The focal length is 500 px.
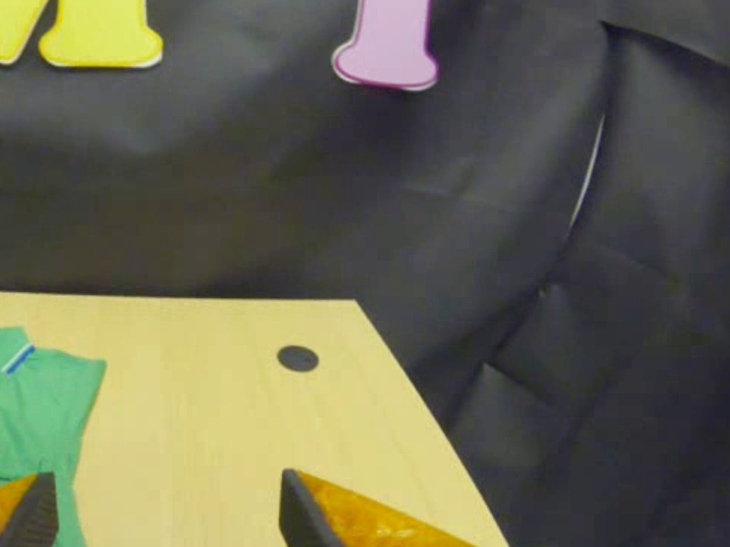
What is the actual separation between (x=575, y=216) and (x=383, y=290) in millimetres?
400

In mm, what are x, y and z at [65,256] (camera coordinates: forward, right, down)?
(561, -398, -26)

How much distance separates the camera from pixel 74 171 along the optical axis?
50.8 cm

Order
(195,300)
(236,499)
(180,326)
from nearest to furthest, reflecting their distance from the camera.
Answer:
(236,499)
(180,326)
(195,300)

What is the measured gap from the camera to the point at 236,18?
1.649 ft

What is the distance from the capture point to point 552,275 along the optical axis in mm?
855

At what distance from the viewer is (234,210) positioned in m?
0.628

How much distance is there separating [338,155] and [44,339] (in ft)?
1.551

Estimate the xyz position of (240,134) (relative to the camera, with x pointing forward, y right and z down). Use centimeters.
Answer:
(57.7, -14.8, -20.0)

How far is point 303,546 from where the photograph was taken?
120 mm

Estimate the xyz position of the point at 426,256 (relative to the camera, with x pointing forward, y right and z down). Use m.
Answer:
(0.787, 0.101, -0.029)

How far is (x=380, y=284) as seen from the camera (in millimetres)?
785

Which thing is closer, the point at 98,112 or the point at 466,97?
the point at 98,112

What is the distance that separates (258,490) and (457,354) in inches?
23.68

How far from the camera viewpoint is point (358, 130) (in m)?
0.636

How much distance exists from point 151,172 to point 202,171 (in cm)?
6.6

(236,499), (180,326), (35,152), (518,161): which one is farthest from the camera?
(518,161)

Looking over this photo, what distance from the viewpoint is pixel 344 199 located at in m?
0.684

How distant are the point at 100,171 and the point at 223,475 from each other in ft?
1.427

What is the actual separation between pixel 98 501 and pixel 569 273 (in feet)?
2.651

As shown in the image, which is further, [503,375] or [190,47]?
[503,375]

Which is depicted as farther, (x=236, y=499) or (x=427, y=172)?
(x=427, y=172)

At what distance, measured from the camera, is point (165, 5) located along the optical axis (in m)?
0.461
